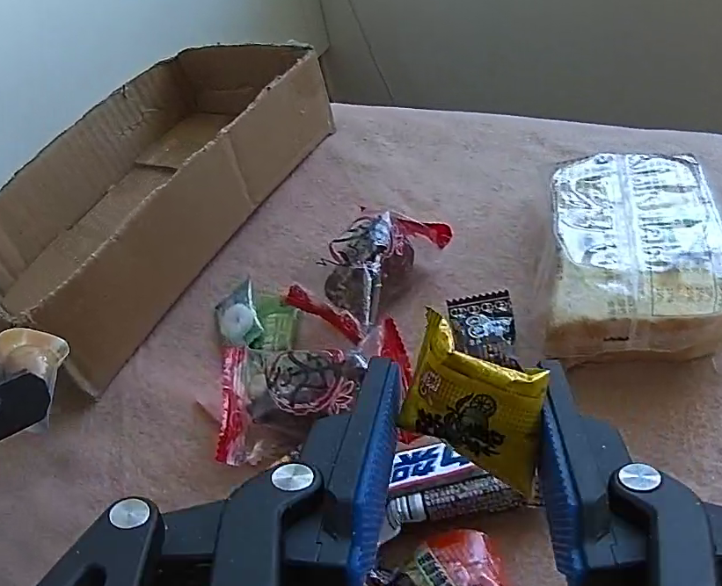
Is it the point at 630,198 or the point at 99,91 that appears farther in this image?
the point at 99,91

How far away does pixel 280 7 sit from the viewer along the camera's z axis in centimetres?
67.4

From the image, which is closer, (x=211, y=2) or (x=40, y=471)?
(x=40, y=471)

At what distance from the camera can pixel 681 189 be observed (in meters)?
0.203

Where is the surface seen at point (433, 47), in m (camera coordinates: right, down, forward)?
(0.094, -0.346, 0.706)

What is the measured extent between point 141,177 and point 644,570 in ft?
1.339

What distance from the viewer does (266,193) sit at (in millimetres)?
325

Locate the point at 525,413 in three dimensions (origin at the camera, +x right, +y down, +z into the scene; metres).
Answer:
(0.030, 0.023, 0.098)

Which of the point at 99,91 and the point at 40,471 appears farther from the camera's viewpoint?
the point at 99,91

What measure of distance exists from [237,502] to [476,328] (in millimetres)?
161

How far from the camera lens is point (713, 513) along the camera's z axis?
0.065m

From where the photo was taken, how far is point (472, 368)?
103 mm

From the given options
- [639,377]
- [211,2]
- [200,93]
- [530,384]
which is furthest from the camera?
[211,2]

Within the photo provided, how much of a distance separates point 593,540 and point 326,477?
1.64 inches

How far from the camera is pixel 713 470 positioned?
159 millimetres

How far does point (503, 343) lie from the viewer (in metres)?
0.216

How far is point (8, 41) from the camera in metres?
0.362

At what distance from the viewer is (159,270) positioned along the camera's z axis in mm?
267

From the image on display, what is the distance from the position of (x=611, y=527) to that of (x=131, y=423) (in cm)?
22.4

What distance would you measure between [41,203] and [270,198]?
181 millimetres

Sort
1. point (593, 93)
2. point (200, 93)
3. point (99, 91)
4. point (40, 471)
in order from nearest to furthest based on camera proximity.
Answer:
point (40, 471), point (200, 93), point (99, 91), point (593, 93)

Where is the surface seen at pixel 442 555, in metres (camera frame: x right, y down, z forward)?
(0.023, 0.085, 0.159)

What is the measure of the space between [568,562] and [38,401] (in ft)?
0.552
